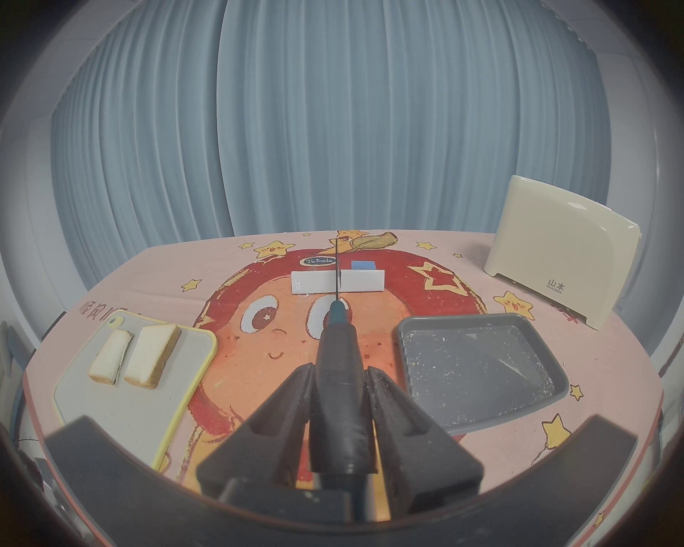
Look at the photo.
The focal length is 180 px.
please estimate depth for the small white rectangular block at (363,281)
Answer in meters. No need to be exact. Number only. -> 0.23
Depth of the surface at (215,276) from the viewer? Answer in meters. No need to be exact. Number only. -> 0.27
Quick one: depth of the surface at (263,351)? Answer in meters. No need to be exact. Number only. -> 0.16
Now determine: the surface at (222,233) or the surface at (207,312), which is farther from the camera? -> surface at (222,233)
